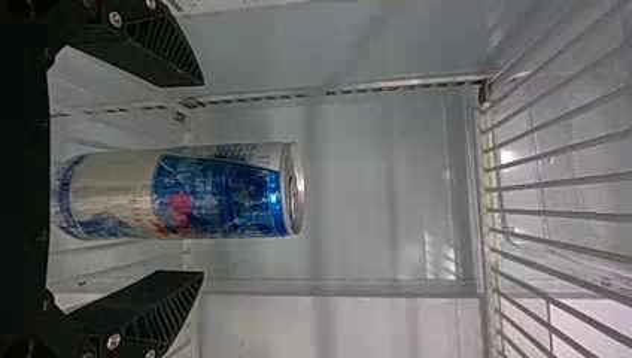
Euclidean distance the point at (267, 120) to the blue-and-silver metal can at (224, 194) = 186 millimetres
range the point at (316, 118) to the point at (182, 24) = 161 millimetres
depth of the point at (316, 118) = 325 millimetres
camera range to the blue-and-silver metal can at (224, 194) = 157 millimetres
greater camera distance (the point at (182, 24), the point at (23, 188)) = the point at (182, 24)
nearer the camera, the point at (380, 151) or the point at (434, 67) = the point at (434, 67)
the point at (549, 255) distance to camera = 190 millimetres
